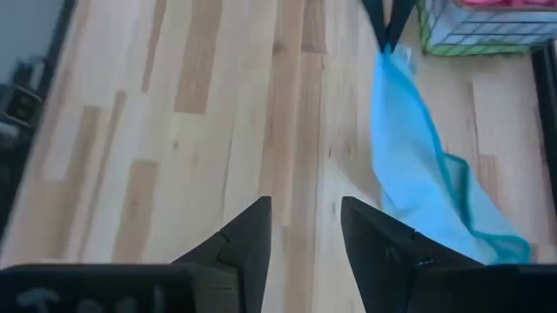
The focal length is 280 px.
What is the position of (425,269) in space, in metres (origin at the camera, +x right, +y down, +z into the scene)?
(0.029, 0.022, 0.056)

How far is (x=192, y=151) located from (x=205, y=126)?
0.040 meters

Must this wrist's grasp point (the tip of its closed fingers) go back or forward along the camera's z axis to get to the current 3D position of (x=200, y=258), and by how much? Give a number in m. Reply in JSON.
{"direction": "back", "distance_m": 0.049}

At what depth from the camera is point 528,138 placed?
1.325 feet

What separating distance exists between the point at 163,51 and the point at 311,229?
34.2 centimetres

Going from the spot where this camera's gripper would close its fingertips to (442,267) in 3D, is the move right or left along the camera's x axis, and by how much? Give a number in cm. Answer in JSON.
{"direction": "right", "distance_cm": 2.2}

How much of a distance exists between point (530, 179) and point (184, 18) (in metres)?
0.560

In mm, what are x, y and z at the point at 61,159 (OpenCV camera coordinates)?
(-301, 1, 386)

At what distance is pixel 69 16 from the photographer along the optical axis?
1.448 feet

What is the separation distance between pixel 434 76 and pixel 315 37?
7.51 inches

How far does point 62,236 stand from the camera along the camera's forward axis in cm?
36.2

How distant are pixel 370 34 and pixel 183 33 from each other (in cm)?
29.2

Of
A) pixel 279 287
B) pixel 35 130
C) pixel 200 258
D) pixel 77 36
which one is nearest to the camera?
pixel 200 258

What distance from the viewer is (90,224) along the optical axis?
1.202ft

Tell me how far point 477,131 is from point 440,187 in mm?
126

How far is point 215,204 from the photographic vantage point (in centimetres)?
37.5

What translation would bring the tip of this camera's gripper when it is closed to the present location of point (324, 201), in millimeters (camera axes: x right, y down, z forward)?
(49, 39, 269)

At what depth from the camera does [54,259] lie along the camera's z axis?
356 millimetres

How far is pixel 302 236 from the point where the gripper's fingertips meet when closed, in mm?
271

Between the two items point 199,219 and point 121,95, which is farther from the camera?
point 121,95

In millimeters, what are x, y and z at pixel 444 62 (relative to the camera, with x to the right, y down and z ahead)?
(253, -148, 432)

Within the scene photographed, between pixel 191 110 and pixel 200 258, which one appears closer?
pixel 200 258

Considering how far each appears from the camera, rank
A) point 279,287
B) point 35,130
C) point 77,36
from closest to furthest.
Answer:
point 279,287 < point 35,130 < point 77,36

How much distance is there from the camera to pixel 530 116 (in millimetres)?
412

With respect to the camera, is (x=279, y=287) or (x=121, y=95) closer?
(x=279, y=287)

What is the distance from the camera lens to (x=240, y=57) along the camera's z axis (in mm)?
429

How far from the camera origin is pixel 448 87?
0.422m
